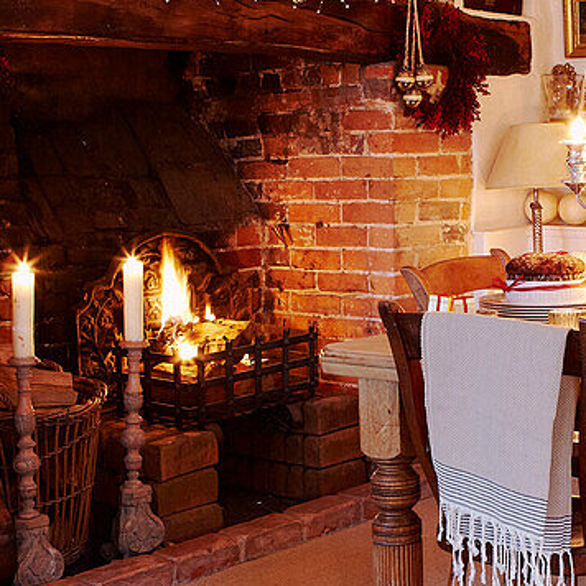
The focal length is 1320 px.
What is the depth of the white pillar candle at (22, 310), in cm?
358.4
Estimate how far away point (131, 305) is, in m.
3.857
